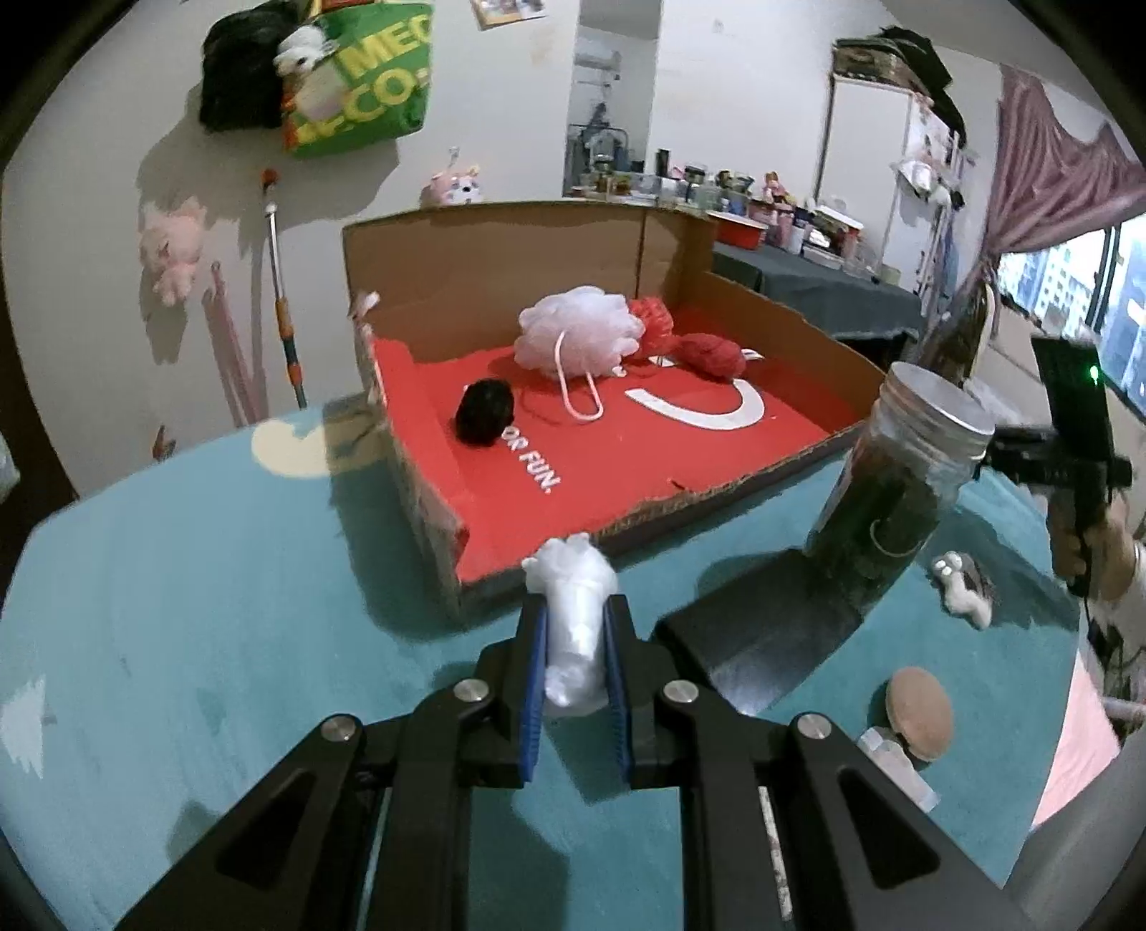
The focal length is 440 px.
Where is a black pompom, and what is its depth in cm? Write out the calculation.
Location: (485, 409)
Edge pixels: (484, 379), (484, 445)
Apparent size = 445 - 379 = 66 px
Actual size ~ 4.2 cm
Distance = focal length * actual size / apparent size = 440 * 4.2 / 66 = 28.0 cm
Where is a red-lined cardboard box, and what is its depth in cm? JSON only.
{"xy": [645, 459], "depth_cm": 27.1}
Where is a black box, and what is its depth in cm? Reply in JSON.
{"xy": [753, 638], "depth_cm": 11.5}
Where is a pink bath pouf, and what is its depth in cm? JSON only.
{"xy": [581, 330], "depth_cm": 29.7}
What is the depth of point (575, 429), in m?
0.290
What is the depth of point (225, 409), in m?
0.915
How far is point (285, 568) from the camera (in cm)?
19.0
